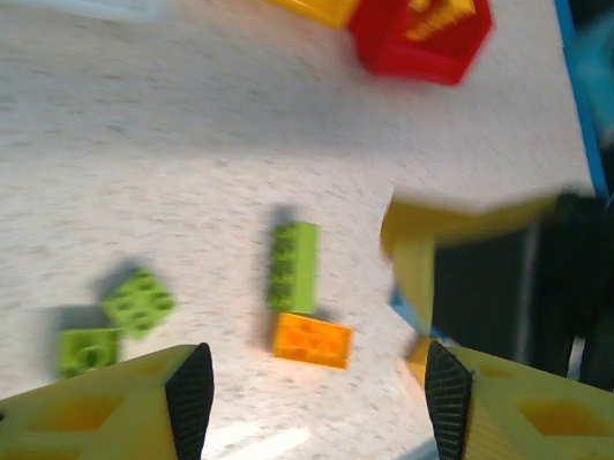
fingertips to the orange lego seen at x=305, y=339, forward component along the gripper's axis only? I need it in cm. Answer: ~17.3 cm
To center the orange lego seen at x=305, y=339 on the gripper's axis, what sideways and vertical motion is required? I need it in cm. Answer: Left: 1.1 cm and down: 15.9 cm
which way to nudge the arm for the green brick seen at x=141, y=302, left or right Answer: Left
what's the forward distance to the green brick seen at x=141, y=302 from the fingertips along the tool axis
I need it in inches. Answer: ~5.4 in
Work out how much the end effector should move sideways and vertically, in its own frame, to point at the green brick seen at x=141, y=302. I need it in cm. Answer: Left: 10.5 cm and down: 9.9 cm
